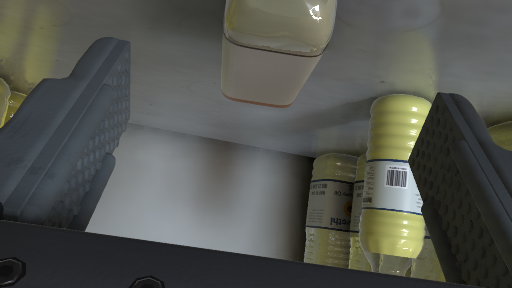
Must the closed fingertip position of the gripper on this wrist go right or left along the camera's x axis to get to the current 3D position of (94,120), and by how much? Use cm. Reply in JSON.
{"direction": "left", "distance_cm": 4.4}

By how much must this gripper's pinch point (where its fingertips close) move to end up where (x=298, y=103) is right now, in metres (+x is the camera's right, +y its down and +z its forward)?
(0.031, -0.024, 0.274)

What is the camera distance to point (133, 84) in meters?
0.440

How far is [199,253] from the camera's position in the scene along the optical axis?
0.219ft

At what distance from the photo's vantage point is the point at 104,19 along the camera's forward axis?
29.9 cm

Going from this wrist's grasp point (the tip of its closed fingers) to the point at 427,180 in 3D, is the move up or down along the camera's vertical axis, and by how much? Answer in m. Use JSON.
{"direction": "down", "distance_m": 0.024}

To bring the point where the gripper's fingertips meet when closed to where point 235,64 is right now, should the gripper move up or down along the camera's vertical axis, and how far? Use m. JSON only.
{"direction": "up", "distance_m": 0.024}

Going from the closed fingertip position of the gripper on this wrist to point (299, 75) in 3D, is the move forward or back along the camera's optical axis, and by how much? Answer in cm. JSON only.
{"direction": "forward", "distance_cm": 6.7}

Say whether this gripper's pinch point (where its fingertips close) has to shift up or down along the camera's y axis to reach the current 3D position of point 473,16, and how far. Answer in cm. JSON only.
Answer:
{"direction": "up", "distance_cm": 5.0}

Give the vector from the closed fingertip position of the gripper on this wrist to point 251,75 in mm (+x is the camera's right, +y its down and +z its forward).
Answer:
(-10, -20, 76)

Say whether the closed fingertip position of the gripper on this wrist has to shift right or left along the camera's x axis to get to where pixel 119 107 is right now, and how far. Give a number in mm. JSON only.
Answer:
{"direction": "left", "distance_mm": 47}

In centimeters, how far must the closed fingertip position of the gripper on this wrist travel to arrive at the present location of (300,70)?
6.5

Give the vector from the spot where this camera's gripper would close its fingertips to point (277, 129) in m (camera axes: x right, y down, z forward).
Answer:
(0.017, -0.004, 0.393)

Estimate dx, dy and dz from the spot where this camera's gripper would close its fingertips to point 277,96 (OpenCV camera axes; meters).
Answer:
(0.004, -0.013, 0.105)

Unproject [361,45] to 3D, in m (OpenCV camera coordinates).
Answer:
(0.063, -0.059, 0.284)

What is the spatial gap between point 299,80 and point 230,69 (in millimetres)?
34

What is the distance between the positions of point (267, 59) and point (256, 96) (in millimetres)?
60

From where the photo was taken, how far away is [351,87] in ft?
1.191

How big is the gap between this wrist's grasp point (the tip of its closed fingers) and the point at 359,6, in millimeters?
112

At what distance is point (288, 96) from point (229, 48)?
0.064 m
